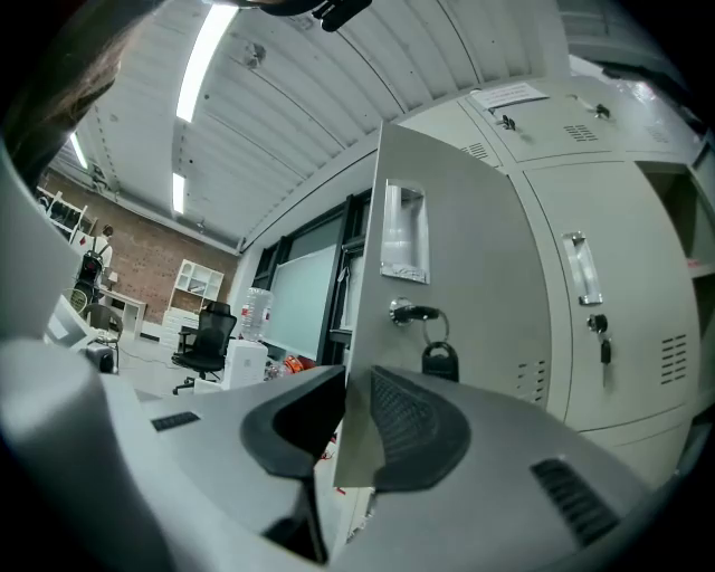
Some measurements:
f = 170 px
Point (503, 230) appears at a camera distance of 171 millimeters.
From where the picture was taken, point (473, 269) is about 148 millimeters away.
Point (295, 291) lies at roughly 2157 millimeters from the camera.
Along the camera's viewing axis, point (316, 150) is 1616 millimeters out.
From where the picture was taken, point (478, 211) is about 168 millimeters away.
